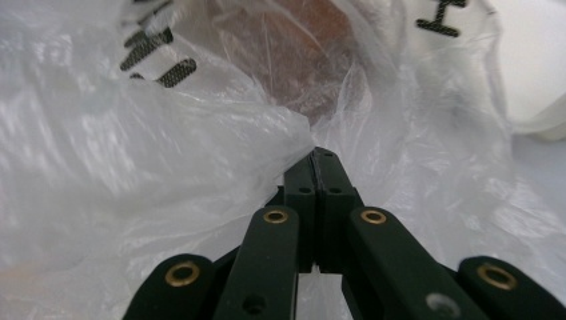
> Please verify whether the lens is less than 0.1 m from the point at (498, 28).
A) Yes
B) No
B)
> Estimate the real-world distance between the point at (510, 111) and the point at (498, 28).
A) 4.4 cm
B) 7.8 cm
B)
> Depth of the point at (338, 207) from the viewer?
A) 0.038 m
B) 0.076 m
B)
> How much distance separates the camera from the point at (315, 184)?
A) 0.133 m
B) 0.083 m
B)
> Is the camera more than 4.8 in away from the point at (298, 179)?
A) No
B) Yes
A)
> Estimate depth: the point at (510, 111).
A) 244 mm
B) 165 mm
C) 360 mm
B)
